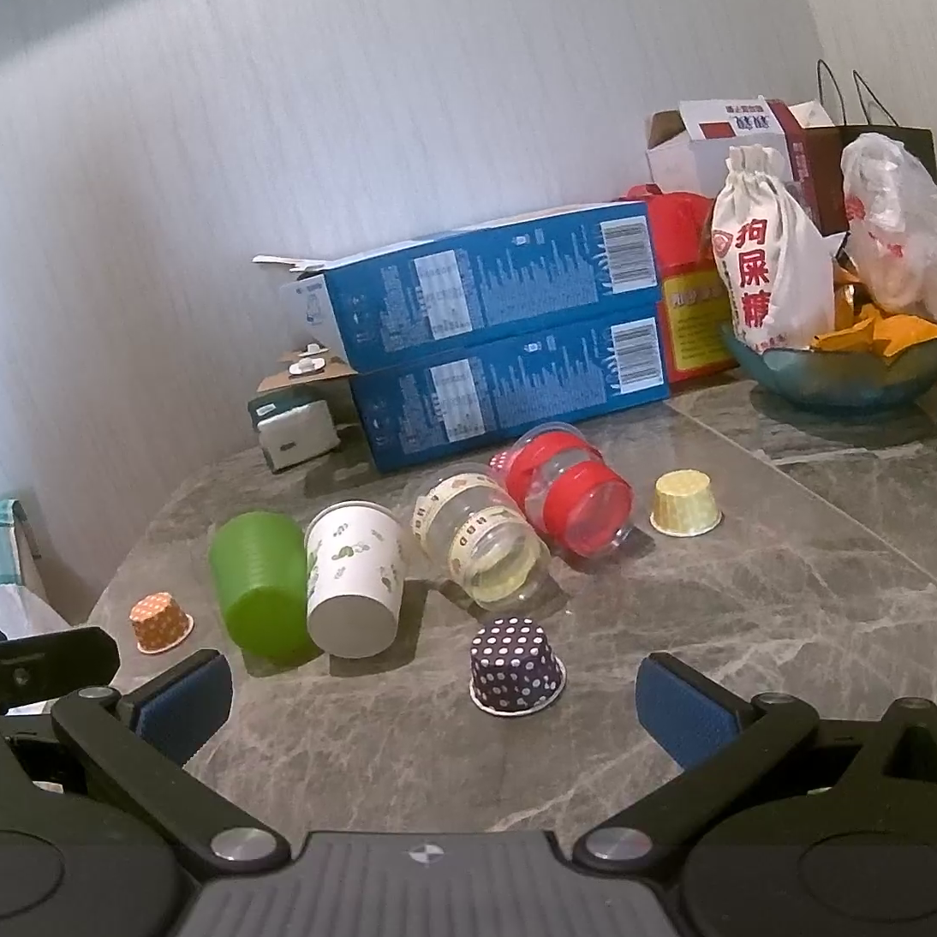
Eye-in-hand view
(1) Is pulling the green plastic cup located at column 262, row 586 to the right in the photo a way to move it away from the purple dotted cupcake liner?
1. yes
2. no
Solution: 2
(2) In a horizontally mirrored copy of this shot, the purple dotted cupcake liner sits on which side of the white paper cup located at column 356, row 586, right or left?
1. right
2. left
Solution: 2
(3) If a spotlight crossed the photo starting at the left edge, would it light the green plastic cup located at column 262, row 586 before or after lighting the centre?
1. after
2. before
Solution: 2
